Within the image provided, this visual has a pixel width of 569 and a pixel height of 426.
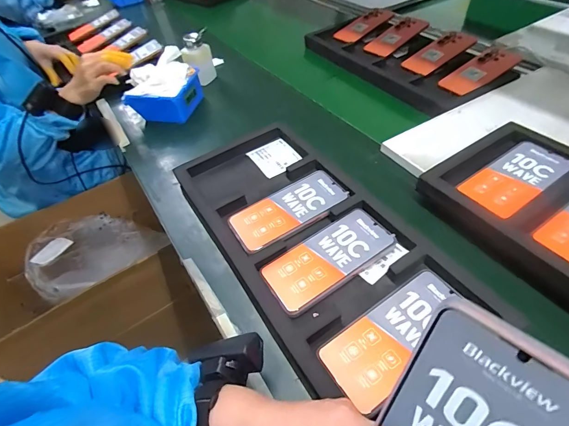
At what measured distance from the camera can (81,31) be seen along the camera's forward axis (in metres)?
1.02

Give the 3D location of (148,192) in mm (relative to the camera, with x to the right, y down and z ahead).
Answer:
(-238, -37, 587)

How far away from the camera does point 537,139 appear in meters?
0.51

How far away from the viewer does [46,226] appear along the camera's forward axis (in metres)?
0.93

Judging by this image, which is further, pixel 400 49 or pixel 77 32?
pixel 77 32

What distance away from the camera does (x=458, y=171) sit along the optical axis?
0.47 m

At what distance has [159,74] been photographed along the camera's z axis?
0.68m

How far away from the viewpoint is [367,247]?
43.2cm

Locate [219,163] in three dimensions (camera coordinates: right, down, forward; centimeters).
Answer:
(-11.5, -8.8, 58.8)

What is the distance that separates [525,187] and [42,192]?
106.5 cm

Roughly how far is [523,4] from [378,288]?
116.3cm

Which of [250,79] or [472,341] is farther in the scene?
[250,79]

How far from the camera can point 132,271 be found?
760mm

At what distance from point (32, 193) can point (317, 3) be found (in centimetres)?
111.4

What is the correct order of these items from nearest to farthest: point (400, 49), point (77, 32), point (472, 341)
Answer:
1. point (472, 341)
2. point (400, 49)
3. point (77, 32)

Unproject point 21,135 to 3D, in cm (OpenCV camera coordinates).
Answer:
(-52.3, -15.5, 66.7)

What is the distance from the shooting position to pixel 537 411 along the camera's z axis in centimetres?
14.8

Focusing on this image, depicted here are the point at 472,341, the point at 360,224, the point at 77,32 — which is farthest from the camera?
the point at 77,32

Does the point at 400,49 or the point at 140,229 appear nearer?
the point at 400,49

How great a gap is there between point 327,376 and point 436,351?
184mm

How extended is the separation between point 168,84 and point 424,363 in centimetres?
67.7

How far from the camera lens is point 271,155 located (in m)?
0.59

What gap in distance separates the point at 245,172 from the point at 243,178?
0.048 feet
